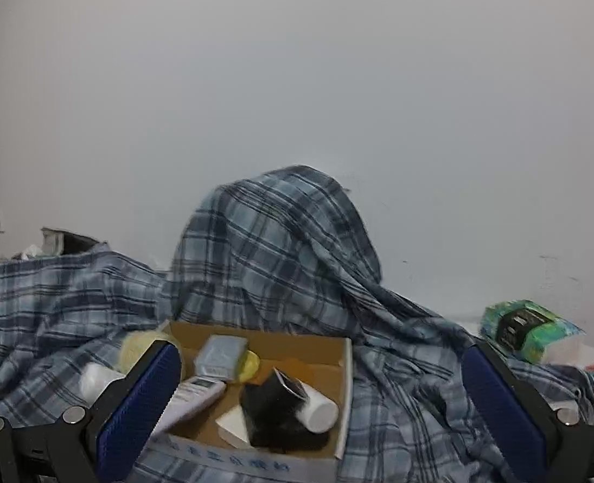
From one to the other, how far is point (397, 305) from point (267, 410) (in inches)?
7.67

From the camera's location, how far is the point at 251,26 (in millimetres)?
467

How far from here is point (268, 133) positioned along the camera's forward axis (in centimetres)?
50.5

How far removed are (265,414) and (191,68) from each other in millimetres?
536

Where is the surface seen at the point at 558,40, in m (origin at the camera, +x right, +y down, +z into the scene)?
(0.430, -0.344, 0.351)

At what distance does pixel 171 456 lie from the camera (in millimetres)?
241

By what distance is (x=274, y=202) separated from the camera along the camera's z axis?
1.238 ft

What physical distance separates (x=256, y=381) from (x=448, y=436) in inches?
8.53

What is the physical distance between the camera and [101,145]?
57.9 cm

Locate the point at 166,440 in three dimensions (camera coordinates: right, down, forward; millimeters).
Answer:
(-113, 166, 230)

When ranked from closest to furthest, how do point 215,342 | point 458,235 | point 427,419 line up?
1. point 427,419
2. point 215,342
3. point 458,235

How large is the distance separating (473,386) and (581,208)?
1.772ft

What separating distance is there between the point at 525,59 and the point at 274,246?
0.487 meters

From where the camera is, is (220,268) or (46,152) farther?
(46,152)

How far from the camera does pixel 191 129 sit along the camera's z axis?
531 millimetres

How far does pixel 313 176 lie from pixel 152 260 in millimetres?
380

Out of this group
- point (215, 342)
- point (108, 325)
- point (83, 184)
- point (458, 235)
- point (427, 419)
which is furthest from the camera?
point (83, 184)

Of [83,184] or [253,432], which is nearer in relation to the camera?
[253,432]

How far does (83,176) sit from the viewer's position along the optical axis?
0.605 meters

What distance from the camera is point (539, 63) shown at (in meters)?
0.375

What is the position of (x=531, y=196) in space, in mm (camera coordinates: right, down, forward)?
(370, -74, 432)

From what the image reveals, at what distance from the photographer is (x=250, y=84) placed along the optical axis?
49.3cm
